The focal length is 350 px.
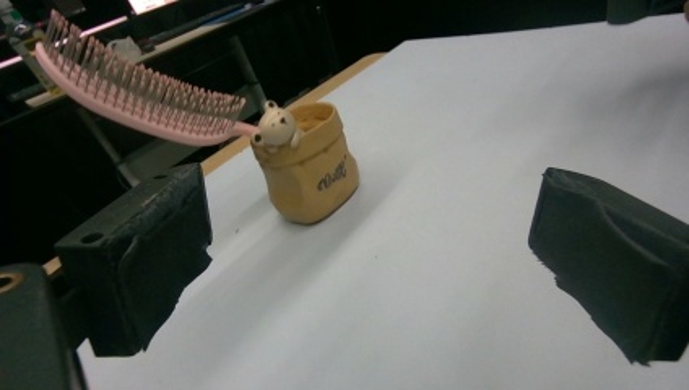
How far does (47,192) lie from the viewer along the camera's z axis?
1340mm

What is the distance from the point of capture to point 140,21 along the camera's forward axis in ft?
4.765

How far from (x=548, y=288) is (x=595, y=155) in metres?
0.139

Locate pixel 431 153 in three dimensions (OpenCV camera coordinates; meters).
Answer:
(0.084, -0.040, 0.340)

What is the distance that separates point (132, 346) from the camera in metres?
0.067

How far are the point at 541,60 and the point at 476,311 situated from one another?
0.369 meters

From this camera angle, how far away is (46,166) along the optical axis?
52.08 inches

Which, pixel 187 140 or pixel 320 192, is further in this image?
pixel 320 192

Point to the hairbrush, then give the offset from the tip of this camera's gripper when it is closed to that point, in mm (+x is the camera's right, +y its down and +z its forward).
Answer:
(134, 90), offset (-139, -66, 103)

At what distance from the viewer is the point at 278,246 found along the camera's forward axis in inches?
11.68

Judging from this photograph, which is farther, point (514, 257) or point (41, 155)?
point (41, 155)

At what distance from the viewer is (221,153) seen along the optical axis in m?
0.539

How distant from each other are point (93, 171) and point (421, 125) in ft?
5.018

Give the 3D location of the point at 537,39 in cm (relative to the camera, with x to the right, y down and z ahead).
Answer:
(26.9, -21.7, 48.9)

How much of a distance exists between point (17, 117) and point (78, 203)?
2.237ft

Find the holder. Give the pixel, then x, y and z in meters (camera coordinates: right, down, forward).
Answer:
(314, 166), at (-0.024, -0.023, 0.280)

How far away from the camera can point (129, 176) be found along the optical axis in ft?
4.978

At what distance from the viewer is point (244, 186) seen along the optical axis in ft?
1.313

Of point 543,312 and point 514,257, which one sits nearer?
point 543,312
